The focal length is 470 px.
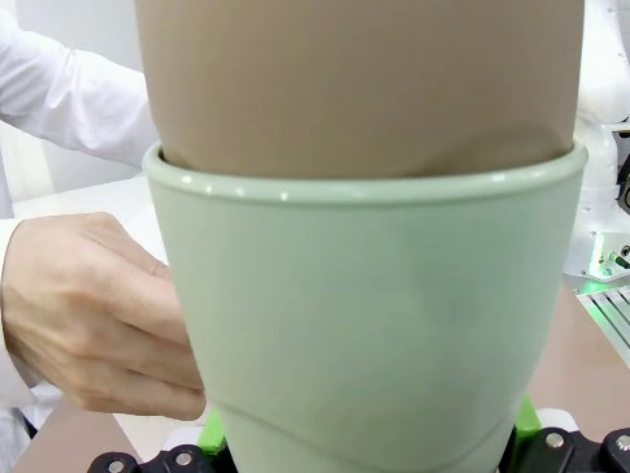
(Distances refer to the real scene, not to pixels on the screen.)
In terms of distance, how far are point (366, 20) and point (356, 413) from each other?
0.055m

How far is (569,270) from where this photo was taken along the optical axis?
0.799m

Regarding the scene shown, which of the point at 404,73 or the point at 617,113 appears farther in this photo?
the point at 617,113

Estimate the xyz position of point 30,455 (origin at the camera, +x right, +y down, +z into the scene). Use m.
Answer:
(-0.285, 0.218, 0.375)

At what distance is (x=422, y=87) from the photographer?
52 millimetres

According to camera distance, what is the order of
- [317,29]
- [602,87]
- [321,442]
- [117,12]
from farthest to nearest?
[117,12], [602,87], [321,442], [317,29]

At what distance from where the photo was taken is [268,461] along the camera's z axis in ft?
0.270

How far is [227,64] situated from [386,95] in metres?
0.019

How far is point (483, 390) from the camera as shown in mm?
71

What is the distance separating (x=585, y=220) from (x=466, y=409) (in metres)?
0.826

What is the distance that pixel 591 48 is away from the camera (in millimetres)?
614

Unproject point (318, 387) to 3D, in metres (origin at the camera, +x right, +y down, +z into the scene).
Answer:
(0.001, 0.022, 0.067)

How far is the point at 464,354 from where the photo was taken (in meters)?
0.065

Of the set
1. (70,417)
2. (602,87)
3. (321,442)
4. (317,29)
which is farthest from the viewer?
(602,87)

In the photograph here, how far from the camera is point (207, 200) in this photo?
2.36 inches

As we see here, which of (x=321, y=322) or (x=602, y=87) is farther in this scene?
(x=602, y=87)

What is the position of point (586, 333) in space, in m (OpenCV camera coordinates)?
(0.285, 0.102, 0.432)

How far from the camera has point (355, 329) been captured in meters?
0.062

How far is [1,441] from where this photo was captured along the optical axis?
50.0 cm

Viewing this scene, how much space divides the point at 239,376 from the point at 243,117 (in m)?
0.041

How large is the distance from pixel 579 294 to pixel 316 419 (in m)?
0.816

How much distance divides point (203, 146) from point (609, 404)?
41.4 centimetres

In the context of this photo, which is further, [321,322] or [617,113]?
[617,113]
